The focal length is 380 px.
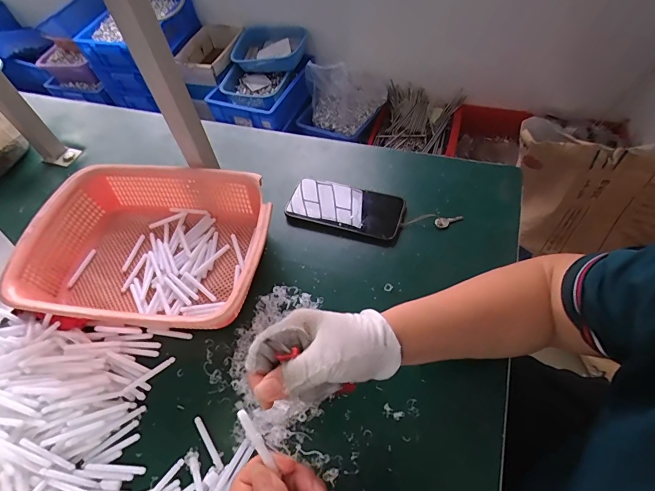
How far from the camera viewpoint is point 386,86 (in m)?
1.41

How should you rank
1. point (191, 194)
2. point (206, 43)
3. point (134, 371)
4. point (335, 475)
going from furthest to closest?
point (206, 43), point (191, 194), point (134, 371), point (335, 475)

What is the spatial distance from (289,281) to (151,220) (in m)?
0.23

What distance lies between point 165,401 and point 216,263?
0.574 ft

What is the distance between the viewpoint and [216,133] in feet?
2.10

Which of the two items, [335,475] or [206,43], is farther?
[206,43]

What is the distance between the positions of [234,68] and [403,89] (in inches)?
25.42

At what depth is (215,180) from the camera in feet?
1.67

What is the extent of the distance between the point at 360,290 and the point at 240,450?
0.712 feet

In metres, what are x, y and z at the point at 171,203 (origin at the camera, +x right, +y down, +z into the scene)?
(-0.228, -0.061, 0.548)

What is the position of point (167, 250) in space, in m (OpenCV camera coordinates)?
(-0.219, 0.007, 0.513)

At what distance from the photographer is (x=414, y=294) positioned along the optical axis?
0.46 m

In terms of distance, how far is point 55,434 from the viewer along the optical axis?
0.38m

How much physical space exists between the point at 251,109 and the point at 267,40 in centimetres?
29.2

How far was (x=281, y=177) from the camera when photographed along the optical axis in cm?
59.6

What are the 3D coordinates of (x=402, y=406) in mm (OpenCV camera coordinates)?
(77, 167, 389)

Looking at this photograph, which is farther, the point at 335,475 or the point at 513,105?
the point at 513,105

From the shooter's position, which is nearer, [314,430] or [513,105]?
[314,430]

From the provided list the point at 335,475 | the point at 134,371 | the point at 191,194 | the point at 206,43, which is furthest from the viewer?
the point at 206,43

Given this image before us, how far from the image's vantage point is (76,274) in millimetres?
502

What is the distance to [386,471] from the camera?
1.184 ft

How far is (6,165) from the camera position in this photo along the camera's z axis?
0.62 m

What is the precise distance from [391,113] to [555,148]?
0.73m
